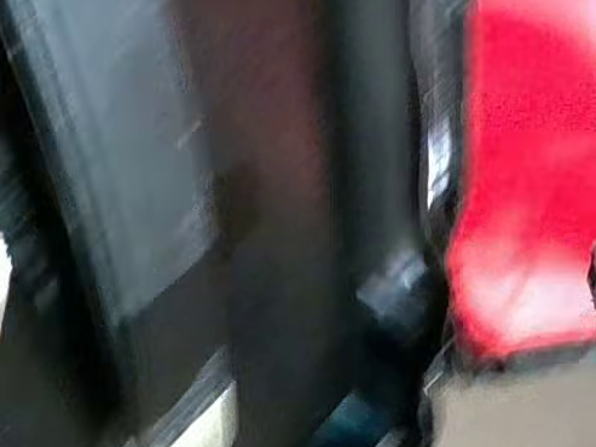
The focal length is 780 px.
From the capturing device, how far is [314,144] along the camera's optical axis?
7.77 inches

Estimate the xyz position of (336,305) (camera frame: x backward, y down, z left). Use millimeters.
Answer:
(-223, 24, -10)

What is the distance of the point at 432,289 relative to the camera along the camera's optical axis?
0.257m

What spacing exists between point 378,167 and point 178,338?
7.9 cm

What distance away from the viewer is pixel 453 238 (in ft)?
0.844

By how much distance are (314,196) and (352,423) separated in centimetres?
7.9

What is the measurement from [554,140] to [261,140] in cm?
10.9

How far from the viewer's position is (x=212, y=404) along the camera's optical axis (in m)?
0.191

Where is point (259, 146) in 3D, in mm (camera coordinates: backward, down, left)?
(-182, -17, 9)

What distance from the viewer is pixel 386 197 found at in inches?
8.94

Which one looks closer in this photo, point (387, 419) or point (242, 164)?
point (242, 164)

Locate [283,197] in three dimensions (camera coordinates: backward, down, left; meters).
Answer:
(-0.193, -0.006, 0.004)

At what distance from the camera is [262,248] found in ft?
0.629

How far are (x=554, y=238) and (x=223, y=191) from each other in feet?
0.444

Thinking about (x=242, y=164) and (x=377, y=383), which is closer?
(x=242, y=164)

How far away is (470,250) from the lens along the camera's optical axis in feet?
0.884

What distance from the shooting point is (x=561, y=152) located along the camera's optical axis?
0.821 ft

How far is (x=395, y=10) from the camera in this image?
8.11 inches

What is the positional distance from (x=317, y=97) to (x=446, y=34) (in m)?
0.050

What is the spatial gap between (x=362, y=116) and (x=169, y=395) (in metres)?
0.088
